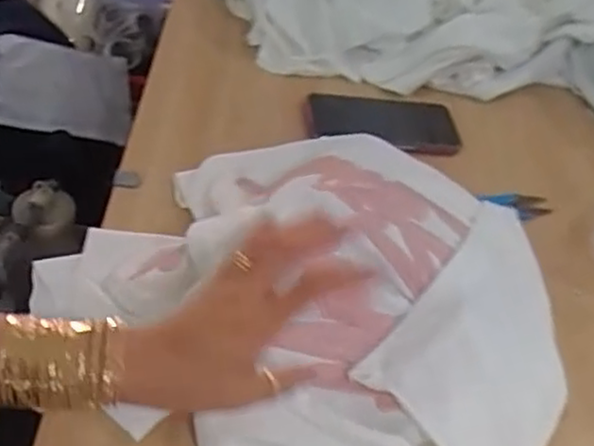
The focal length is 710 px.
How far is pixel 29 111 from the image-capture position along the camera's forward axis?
0.96m

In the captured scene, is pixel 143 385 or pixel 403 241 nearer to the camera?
pixel 143 385

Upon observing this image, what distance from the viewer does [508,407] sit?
497 millimetres

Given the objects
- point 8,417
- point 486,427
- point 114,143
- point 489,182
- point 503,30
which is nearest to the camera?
point 486,427

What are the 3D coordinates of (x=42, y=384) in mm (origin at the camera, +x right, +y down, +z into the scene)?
(-144, 91, 392)

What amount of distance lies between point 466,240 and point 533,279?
61 mm

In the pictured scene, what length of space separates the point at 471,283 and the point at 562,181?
279 mm

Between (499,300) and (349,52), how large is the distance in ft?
1.31

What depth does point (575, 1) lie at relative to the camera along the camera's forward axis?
2.630ft

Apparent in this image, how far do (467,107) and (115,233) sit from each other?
43.3cm

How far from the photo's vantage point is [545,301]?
1.789 ft

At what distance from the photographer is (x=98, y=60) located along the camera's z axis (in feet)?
3.56

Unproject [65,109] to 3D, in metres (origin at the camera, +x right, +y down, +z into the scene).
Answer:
(-0.326, -0.160, 0.980)

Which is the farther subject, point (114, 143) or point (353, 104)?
point (114, 143)

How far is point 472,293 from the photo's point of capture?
0.53 meters

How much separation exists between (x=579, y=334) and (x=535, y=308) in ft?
0.31

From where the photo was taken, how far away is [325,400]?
0.50 meters

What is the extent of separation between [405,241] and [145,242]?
0.21 m

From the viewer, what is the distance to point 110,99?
1039mm

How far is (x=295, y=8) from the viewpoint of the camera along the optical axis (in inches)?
32.72

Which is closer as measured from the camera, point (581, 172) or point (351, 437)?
point (351, 437)

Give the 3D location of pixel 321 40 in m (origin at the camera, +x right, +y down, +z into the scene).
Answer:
(0.029, -0.215, 0.835)

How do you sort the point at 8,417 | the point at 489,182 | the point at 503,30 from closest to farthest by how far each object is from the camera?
the point at 489,182 < the point at 503,30 < the point at 8,417
